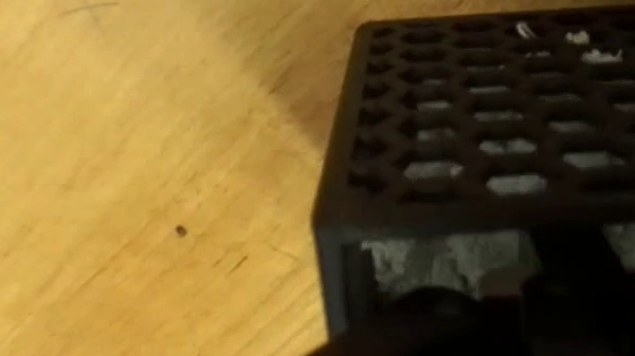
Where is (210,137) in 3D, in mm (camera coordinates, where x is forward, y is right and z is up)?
(278, -37, 14)

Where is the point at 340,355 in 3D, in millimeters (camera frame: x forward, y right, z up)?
(105, 3, -24)

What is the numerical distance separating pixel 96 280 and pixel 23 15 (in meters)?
0.103

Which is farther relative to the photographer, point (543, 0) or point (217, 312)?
point (217, 312)

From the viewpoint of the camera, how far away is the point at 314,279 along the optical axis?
299 millimetres

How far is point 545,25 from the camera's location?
0.715ft

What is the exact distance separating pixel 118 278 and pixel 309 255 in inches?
2.90

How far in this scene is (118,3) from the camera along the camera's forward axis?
260 millimetres

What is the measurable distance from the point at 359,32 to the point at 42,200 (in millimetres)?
136

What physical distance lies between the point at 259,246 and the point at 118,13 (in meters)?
0.097

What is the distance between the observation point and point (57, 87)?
0.903ft

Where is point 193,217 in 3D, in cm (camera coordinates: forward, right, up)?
(29.3, -4.4, -1.4)

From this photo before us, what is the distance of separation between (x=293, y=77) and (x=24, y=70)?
9.0 centimetres

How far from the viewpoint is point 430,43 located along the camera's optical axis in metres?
0.220

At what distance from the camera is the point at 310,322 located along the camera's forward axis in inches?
12.11

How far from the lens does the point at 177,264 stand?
11.89 inches

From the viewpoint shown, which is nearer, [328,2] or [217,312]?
[328,2]

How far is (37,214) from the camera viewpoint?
0.299 meters

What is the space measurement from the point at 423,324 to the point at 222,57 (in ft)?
0.562

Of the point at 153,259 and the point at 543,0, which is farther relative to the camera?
the point at 153,259

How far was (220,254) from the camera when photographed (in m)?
0.298
